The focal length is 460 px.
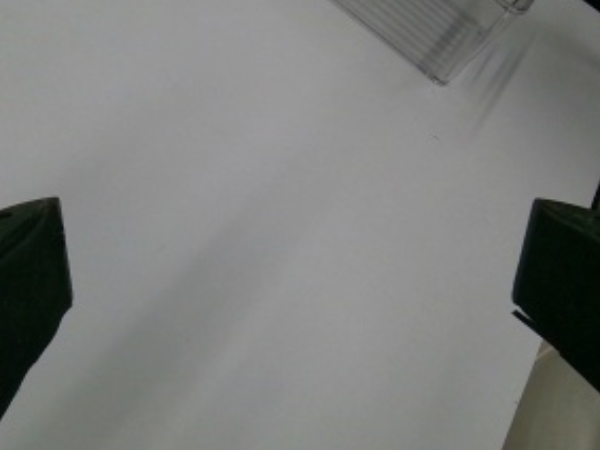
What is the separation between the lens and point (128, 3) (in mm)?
272

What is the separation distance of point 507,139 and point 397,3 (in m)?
0.136

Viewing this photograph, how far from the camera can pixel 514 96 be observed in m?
0.373

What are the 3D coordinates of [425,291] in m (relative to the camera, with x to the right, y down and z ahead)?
(0.070, 0.038, 0.267)

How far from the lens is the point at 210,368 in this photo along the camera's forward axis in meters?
0.207

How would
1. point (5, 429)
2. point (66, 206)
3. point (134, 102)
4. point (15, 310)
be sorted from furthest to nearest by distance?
point (134, 102) > point (66, 206) > point (5, 429) > point (15, 310)

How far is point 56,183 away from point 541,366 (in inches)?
11.17

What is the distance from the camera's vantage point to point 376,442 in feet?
0.728

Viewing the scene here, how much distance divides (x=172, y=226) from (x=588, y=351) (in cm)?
18.5

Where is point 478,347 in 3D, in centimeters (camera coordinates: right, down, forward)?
(9.8, 6.8, 26.5)

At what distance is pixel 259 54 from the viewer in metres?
0.294

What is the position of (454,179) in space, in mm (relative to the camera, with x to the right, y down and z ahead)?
(101, -30, 313)

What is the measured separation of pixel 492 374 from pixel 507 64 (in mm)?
257

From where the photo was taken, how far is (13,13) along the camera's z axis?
0.240 m

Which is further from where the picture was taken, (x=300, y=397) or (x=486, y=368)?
(x=486, y=368)

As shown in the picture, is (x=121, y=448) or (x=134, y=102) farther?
(x=134, y=102)

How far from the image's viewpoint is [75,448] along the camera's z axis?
175mm

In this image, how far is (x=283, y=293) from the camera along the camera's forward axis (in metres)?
0.234

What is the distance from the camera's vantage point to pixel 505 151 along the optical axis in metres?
0.342

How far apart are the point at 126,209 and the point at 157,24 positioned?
128mm

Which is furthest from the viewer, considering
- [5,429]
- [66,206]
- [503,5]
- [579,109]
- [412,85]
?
[579,109]

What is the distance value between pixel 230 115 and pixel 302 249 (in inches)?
3.54

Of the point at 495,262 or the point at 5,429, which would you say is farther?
the point at 495,262
